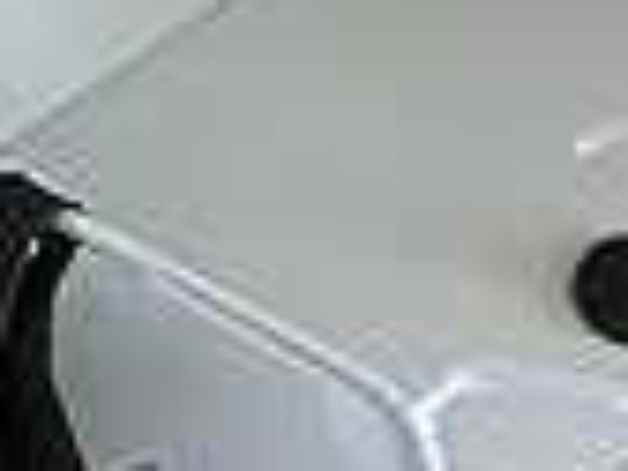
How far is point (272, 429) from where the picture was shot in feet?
0.925

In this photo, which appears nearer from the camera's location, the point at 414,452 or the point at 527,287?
the point at 414,452

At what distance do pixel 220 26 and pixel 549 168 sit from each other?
0.650 ft

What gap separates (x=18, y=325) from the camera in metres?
0.203

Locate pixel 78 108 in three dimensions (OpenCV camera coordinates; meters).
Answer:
(-0.136, -0.074, 0.373)

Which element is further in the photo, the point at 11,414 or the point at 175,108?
the point at 175,108

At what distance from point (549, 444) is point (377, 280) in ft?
0.307

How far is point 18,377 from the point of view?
19.7 cm

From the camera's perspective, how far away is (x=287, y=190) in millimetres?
335

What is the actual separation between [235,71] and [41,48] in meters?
0.106

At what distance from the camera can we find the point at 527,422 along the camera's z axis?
0.277 metres

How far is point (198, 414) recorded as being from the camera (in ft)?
0.942

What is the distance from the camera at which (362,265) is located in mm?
313

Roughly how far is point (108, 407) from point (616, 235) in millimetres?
230

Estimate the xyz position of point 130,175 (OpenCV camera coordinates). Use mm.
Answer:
(-98, -32, 349)

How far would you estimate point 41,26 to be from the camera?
33.6cm

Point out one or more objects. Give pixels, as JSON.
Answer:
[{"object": "hanger", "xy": [235, 310]}]

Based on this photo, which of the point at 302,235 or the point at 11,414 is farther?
the point at 302,235
